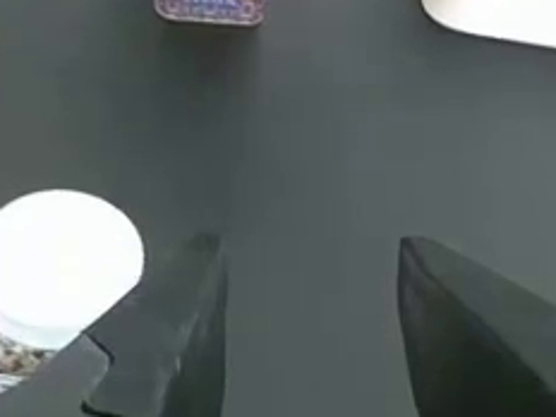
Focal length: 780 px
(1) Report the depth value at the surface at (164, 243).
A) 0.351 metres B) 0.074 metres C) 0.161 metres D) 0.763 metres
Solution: A) 0.351 metres
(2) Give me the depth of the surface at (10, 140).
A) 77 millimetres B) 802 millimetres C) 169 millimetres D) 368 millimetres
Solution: D) 368 millimetres
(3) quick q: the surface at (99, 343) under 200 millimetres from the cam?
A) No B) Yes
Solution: B) Yes
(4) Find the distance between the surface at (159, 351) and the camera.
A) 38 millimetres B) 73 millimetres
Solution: B) 73 millimetres
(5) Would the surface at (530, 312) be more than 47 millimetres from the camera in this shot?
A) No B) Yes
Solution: B) Yes
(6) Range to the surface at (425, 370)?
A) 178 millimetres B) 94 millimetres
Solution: B) 94 millimetres
